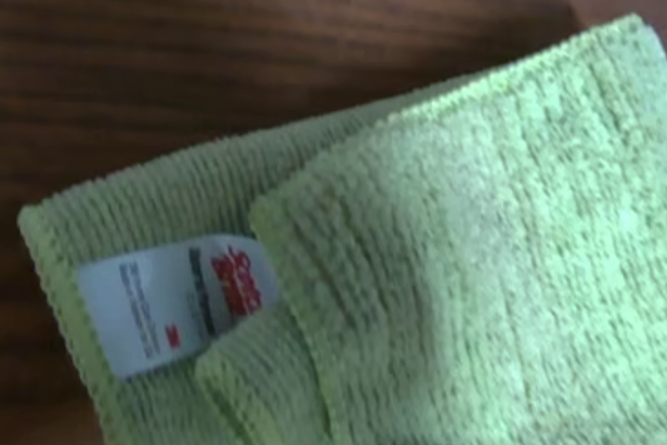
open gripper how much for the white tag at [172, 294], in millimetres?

Around 19 millimetres

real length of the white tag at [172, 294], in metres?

Around 0.032 metres

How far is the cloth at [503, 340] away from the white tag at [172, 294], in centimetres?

Around 7.0 centimetres

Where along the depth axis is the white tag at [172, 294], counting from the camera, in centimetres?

Around 10.4 centimetres

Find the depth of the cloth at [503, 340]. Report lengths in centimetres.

Around 12.9 centimetres

